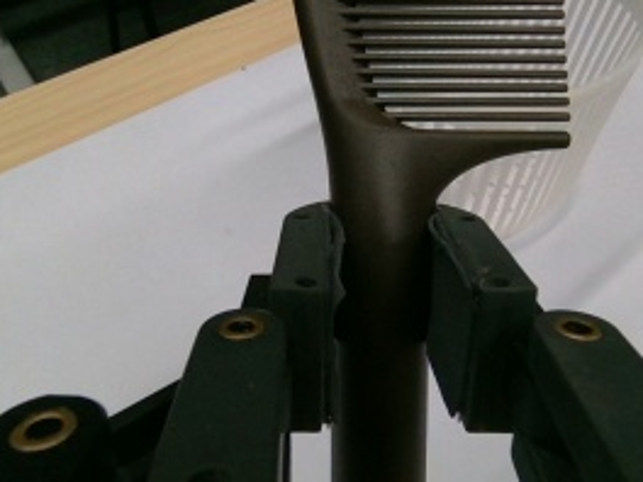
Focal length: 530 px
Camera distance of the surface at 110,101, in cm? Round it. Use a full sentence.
The camera sees the surface at 110,101 at a depth of 36 cm.
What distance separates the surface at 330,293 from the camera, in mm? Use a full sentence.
The z-distance from the camera to the surface at 330,293 is 80 mm.
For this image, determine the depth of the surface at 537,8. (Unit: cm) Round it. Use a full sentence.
Seen from the camera, the surface at 537,8 lies at a depth of 11 cm.
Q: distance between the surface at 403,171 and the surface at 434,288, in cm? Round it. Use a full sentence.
As the crow flies, the surface at 403,171 to the surface at 434,288 is 2 cm.
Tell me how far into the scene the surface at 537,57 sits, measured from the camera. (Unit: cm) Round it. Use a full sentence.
Seen from the camera, the surface at 537,57 lies at a depth of 11 cm.
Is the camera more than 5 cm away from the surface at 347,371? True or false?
True.
